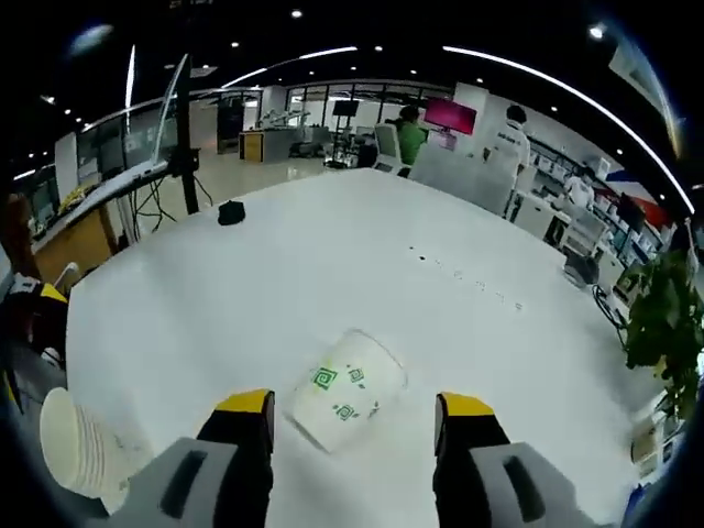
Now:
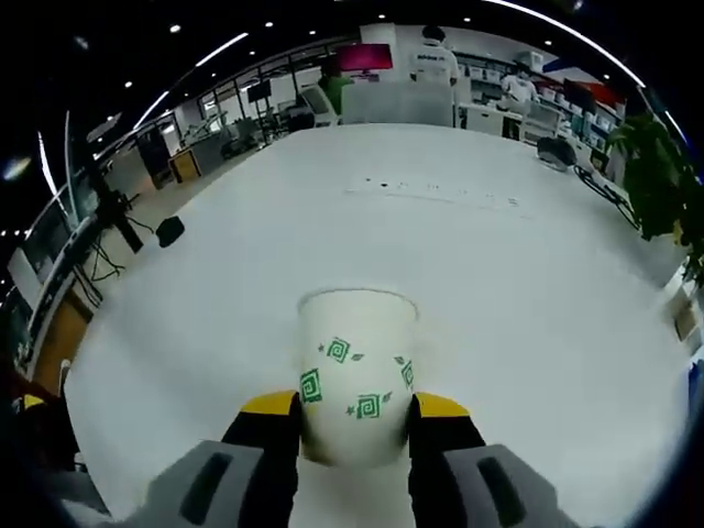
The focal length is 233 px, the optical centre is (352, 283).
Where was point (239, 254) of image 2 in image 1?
[289, 266]
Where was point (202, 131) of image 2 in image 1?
[281, 121]
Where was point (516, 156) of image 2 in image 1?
[545, 264]
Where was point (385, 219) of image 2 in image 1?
[413, 287]
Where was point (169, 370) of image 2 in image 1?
[198, 330]
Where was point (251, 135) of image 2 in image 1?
[321, 145]
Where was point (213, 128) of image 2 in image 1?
[292, 122]
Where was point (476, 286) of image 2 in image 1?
[459, 365]
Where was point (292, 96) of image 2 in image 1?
[372, 124]
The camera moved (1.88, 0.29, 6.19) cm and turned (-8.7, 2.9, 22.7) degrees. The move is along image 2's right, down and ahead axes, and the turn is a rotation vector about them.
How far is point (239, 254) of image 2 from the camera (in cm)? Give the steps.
Same point in image 1: (289, 266)
Lens distortion: too large to triangulate
Estimated depth ≈ 26.9 cm
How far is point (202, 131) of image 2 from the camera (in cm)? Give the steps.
Same point in image 1: (281, 121)
Lens distortion: too large to triangulate
Estimated depth ≈ 316.6 cm
